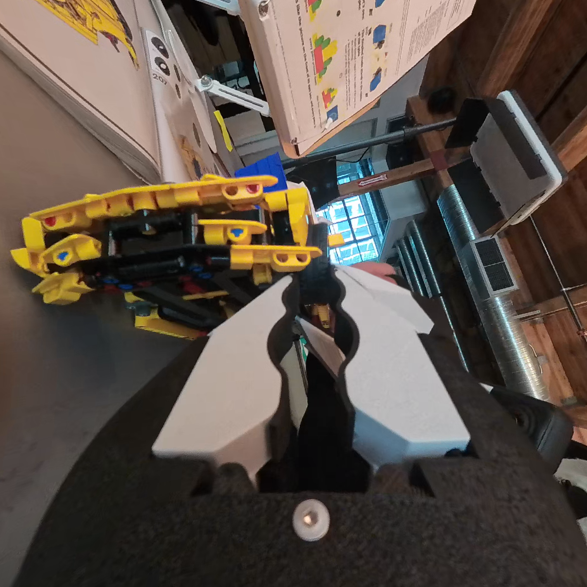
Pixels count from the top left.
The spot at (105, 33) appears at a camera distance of 25 cm.
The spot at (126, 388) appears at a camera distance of 18 cm.
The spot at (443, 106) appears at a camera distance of 468 cm.
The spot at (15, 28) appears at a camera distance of 17 cm.
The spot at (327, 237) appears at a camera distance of 14 cm.
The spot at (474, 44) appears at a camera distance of 382 cm.
